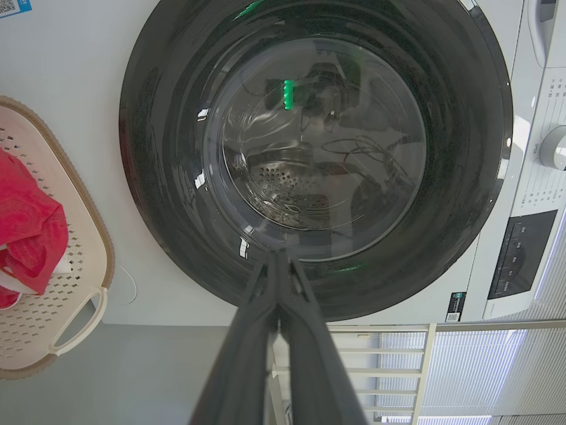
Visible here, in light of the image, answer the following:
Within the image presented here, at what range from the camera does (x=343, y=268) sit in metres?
0.411

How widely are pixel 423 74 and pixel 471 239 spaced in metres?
0.211

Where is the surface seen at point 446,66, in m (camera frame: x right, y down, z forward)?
(0.169, -0.151, 0.291)

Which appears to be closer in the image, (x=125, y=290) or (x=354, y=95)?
(x=354, y=95)

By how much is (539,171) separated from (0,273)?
0.644 metres

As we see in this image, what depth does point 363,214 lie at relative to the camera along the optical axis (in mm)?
402

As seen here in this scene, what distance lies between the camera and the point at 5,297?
32.9 centimetres

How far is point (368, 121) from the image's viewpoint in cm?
35.4

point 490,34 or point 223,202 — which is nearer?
point 490,34

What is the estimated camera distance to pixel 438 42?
0.922ft

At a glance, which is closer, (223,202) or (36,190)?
(36,190)

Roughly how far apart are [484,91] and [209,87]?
298 mm

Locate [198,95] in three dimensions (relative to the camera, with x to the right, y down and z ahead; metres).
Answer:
(-0.097, -0.134, 0.330)

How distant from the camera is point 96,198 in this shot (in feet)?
1.367

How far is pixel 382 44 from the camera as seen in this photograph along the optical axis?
0.298m

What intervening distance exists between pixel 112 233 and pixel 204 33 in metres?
0.320

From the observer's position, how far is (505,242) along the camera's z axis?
0.396 meters

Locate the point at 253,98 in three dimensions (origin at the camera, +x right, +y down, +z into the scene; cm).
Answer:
(-3.6, -13.9, 35.4)

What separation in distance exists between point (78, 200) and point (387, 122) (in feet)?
1.353

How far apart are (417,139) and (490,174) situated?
0.090 meters

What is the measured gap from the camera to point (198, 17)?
27.8cm
